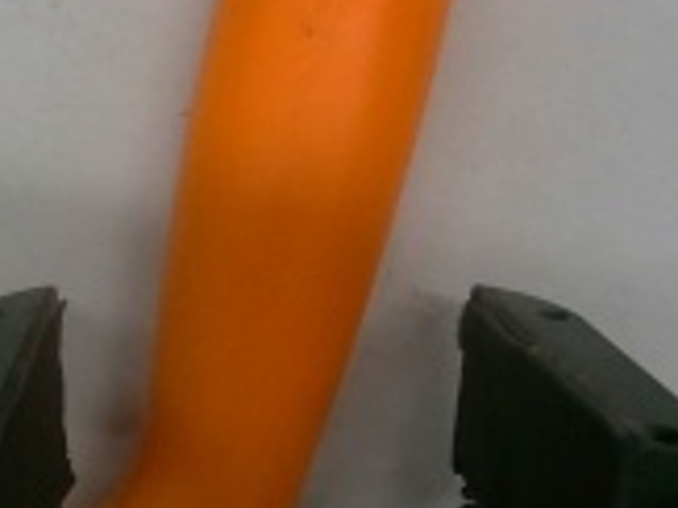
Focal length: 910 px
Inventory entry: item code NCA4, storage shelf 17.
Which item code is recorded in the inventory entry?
The recorded item code is NCA4.
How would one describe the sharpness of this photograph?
Soft and somewhat blurry.
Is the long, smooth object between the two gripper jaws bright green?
No, the long, smooth object is orange rather than green.
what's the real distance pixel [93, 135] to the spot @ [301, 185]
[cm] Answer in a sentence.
It's about 2.9 centimetres.
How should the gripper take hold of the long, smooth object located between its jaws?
The jaws should close gently and evenly on its two long sides.
